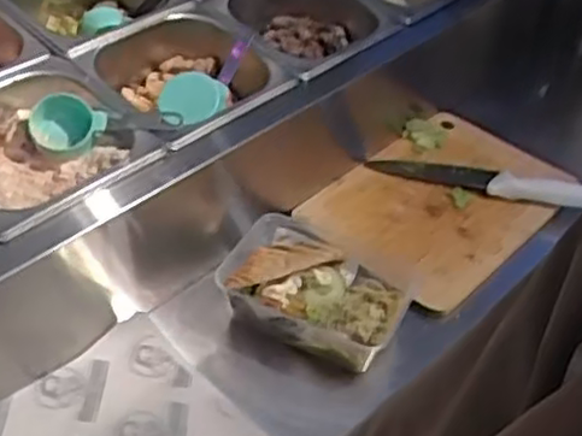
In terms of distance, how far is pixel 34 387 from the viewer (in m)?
0.695

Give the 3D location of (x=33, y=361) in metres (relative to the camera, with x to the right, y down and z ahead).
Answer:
(-0.226, 0.126, 0.719)

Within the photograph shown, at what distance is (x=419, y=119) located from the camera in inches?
40.31

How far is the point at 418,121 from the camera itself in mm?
1020

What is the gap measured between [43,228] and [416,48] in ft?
1.600

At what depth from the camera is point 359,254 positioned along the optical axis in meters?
0.834

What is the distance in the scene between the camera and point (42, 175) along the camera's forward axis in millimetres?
723

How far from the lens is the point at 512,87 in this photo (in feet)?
3.737

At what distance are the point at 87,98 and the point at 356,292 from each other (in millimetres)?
313

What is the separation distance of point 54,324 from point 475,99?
0.636 metres

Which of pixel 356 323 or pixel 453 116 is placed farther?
pixel 453 116

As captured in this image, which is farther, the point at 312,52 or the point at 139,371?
the point at 312,52

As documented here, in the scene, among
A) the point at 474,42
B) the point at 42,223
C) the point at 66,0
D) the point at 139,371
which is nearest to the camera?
the point at 42,223

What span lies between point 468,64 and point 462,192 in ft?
0.664

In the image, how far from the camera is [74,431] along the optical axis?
2.204ft

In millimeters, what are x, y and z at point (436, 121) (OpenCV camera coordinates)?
(183, -122, 1039)

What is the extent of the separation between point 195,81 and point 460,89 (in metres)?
0.400

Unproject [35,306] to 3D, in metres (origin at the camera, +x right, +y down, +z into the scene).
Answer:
(-0.224, 0.078, 0.718)

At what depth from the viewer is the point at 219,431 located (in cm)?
68.3

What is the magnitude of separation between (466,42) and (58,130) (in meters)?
0.529

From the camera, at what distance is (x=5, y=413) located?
66.3cm

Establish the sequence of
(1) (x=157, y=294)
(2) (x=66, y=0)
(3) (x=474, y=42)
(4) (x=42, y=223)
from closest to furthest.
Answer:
(4) (x=42, y=223) < (1) (x=157, y=294) < (2) (x=66, y=0) < (3) (x=474, y=42)
